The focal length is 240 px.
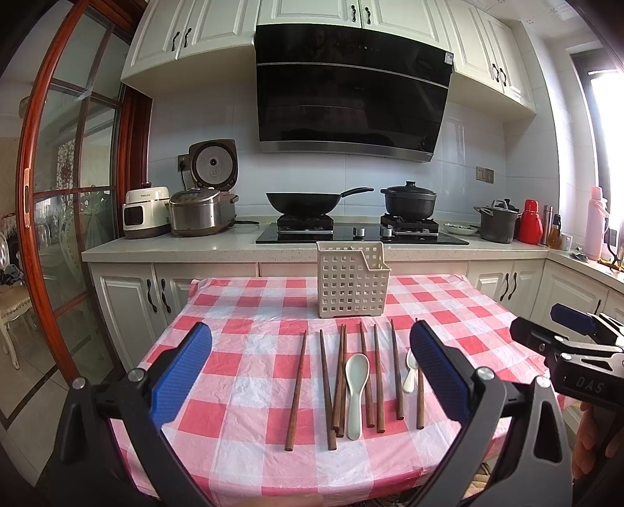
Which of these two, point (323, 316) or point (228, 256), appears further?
point (228, 256)

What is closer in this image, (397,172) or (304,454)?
(304,454)

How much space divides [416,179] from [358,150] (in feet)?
1.309

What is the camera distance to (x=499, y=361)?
29.9cm

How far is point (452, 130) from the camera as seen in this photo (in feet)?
3.782

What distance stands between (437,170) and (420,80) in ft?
1.865

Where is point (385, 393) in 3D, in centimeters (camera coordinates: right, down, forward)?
(10.2, 18.9, 28.3)

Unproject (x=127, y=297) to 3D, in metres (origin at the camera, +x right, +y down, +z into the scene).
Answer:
(-0.708, 0.159, 0.724)

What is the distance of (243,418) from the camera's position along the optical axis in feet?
0.792

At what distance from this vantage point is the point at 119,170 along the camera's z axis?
3.164 ft

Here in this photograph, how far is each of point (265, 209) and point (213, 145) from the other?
0.435 meters

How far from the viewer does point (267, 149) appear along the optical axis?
3.517 ft

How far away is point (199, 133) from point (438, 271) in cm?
132.7

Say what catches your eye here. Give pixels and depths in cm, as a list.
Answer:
- white perforated utensil basket (352,284): 47.4 cm
- counter (195,250): 67.9 cm
- red-and-white checked tablecloth (242,363): 34.7 cm

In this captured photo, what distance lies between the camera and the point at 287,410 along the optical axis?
259mm

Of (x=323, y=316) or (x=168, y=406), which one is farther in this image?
(x=323, y=316)

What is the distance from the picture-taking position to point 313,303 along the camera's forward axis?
1.831 ft

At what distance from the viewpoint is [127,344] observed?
0.789 metres
